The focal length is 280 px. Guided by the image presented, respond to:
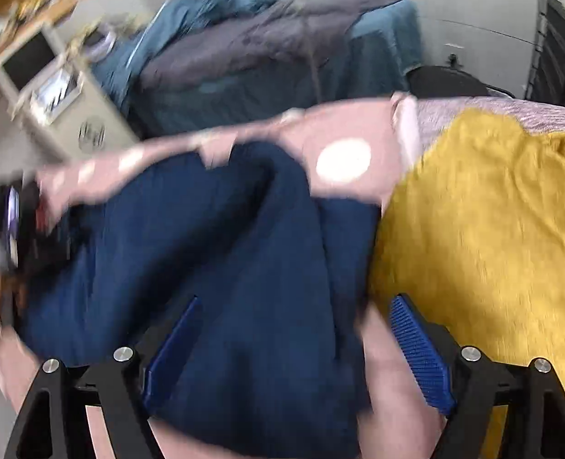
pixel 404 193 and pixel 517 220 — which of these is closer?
pixel 517 220

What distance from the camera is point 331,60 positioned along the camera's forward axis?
0.670 meters

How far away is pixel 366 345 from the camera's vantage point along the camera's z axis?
22.4cm

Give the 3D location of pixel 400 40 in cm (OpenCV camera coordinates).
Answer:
(38.4, -62.5, 71.9)

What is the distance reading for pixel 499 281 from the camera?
14.3 cm

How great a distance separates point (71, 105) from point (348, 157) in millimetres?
1340

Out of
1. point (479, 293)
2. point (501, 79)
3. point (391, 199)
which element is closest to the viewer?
point (479, 293)

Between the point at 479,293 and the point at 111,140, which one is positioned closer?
the point at 479,293

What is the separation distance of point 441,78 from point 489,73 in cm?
37.2

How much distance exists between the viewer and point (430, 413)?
16.9 cm

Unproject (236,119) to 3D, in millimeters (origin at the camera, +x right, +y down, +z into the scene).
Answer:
(-188, -442, 1072)

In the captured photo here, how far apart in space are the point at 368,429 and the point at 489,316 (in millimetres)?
132

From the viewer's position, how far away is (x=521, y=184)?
0.521 ft

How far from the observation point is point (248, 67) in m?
0.775

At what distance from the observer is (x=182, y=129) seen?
1.426 meters

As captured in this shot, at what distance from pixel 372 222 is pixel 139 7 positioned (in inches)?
112.75

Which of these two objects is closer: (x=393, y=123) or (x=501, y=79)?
(x=393, y=123)

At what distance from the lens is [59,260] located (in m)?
0.304

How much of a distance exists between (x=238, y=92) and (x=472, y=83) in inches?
34.48

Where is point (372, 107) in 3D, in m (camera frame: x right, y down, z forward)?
(0.143, -0.195, 0.403)

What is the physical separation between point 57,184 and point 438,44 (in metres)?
1.621

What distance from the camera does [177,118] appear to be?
4.438ft

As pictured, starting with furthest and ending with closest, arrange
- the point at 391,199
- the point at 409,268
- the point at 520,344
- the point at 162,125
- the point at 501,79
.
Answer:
1. the point at 162,125
2. the point at 501,79
3. the point at 391,199
4. the point at 409,268
5. the point at 520,344
